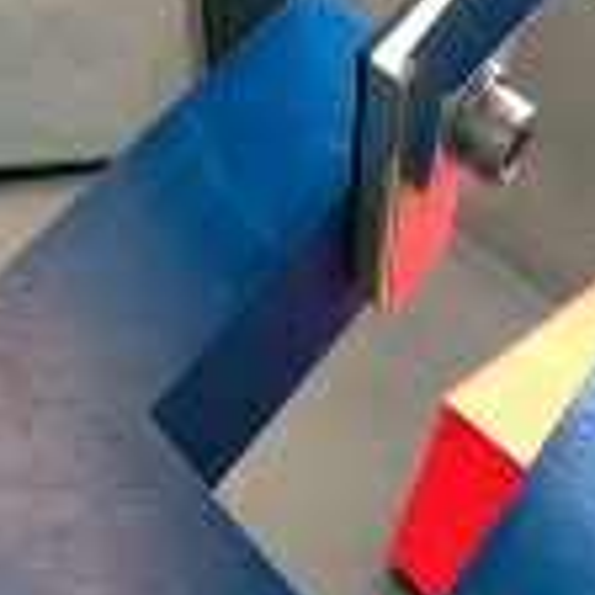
farther target (the spot at pixel (x=241, y=310), the spot at pixel (x=273, y=82)): The spot at pixel (x=273, y=82)
the spot at pixel (x=273, y=82)–the spot at pixel (x=486, y=502) distance: 12.5 cm
distant one of the spot at pixel (x=321, y=587), the spot at pixel (x=252, y=300): The spot at pixel (x=321, y=587)
the spot at pixel (x=363, y=262) range from camera: 18.7 cm
farther object (the spot at pixel (x=486, y=502) | the spot at pixel (x=225, y=316)): The spot at pixel (x=486, y=502)
point-to-point distance the spot at pixel (x=321, y=587)–the spot at pixel (x=225, y=316): 12.2 cm
point-to-point distance the spot at pixel (x=363, y=262)–the spot at pixel (x=241, y=310): 3.4 cm
